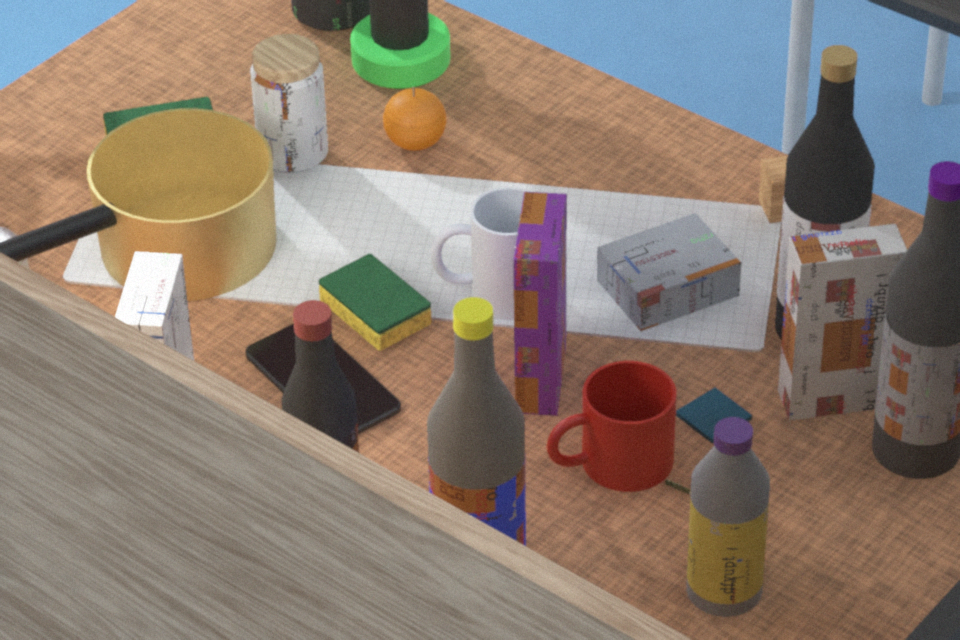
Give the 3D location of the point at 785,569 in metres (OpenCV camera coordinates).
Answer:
(0.251, 0.205, 2.294)

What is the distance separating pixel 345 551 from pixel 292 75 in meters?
0.94

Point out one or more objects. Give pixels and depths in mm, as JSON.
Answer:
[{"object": "pot", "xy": [175, 185], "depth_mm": 2672}, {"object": "box", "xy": [540, 302], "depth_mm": 2353}]

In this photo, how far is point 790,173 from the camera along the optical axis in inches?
94.05

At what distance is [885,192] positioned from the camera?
12.498 ft

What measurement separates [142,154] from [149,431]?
83.8 centimetres

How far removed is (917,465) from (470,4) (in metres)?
1.94

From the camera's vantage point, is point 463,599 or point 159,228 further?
point 159,228

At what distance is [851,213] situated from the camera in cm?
239.0

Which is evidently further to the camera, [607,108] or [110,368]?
[607,108]

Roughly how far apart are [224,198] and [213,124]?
7.9 centimetres

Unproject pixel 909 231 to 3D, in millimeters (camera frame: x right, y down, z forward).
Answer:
(404, -83, 2620)

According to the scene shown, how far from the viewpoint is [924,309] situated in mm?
2250

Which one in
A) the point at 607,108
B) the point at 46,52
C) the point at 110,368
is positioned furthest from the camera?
the point at 46,52

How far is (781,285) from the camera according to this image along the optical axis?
8.114 feet

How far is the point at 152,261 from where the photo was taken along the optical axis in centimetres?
232.6

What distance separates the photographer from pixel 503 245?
2.47 metres

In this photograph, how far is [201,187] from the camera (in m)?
2.68
